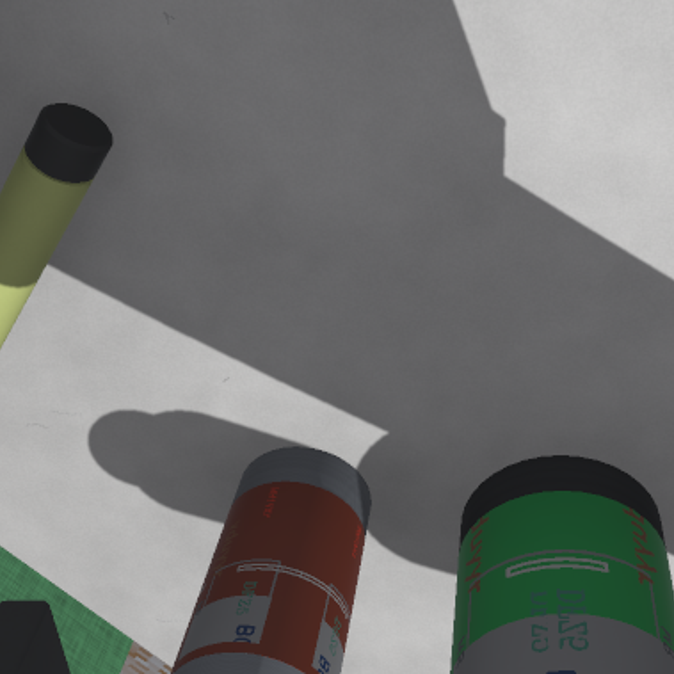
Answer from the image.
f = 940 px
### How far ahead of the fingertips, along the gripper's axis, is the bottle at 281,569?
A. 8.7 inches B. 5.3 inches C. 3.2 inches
C

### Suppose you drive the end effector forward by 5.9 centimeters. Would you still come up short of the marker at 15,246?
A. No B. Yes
B

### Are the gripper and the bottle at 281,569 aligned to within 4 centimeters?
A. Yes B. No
B

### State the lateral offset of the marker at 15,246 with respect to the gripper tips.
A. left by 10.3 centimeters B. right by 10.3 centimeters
A

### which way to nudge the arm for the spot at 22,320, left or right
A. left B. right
A

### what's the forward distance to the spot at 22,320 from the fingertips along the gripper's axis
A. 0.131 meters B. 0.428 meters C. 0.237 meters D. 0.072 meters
A

